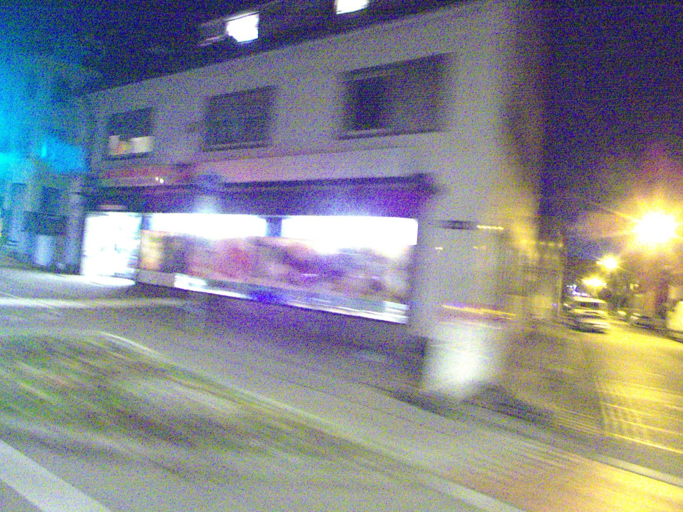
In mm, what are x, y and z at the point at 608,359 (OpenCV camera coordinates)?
(8741, 3274, 14277)

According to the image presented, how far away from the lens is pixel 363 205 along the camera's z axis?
383 inches

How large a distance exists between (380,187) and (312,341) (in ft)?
11.4

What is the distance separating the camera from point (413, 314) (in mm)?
9171

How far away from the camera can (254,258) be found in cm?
1118

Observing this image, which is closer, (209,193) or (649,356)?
(209,193)

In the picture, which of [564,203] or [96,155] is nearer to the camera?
[564,203]

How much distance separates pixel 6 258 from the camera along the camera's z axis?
61.2 feet

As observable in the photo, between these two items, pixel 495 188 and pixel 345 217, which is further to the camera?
pixel 345 217

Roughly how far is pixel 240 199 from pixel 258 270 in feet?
6.92

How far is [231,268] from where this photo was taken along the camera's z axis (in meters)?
11.5

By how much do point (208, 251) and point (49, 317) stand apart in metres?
5.19

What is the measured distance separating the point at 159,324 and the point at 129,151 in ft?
30.5

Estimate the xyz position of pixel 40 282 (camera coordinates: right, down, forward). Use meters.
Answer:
(-8.57, 0.73, 11.52)

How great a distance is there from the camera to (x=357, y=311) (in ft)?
32.4

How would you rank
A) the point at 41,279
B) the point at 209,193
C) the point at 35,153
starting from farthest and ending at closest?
the point at 35,153, the point at 41,279, the point at 209,193

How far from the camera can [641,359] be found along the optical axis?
49.1 ft

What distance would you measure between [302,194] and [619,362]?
1107 cm

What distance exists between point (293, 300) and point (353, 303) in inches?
67.3

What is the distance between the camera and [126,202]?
13.9 meters

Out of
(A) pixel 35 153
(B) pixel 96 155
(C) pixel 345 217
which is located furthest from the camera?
(A) pixel 35 153

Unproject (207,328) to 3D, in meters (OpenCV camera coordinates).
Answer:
(-2.74, 1.42, 8.42)

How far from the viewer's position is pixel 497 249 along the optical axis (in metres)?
10.2
